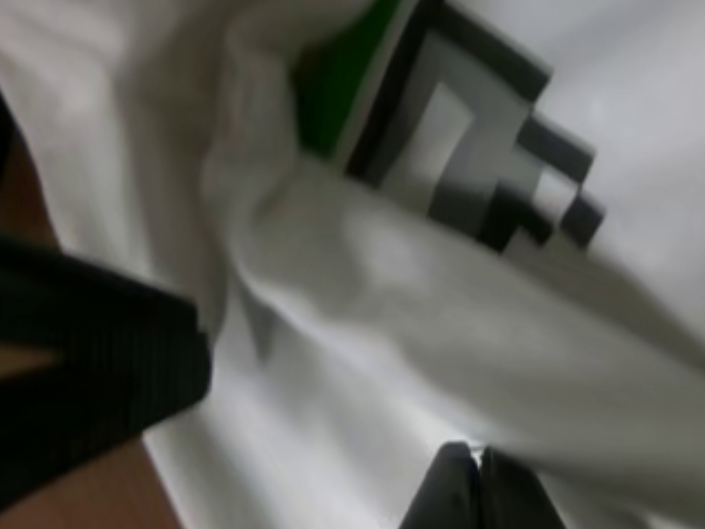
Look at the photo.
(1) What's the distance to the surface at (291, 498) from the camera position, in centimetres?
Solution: About 15.1 centimetres from the camera.
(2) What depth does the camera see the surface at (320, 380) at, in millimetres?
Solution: 147 millimetres.
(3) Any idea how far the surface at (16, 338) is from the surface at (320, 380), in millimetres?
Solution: 53 millimetres or so.
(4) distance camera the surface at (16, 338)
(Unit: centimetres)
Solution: About 13.4 centimetres from the camera.
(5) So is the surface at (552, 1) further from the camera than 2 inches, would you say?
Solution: yes
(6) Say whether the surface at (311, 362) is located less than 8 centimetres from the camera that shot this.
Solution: no
